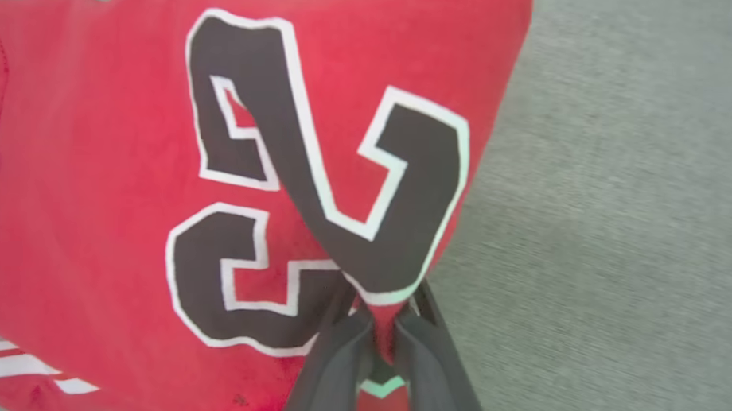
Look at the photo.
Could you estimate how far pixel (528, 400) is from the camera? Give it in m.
0.162 m

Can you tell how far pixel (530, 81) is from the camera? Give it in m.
0.176 m

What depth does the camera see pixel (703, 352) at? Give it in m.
0.158 m

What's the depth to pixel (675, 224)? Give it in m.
0.165 m

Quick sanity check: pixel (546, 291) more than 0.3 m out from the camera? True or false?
false

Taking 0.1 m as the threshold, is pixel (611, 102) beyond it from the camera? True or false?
true

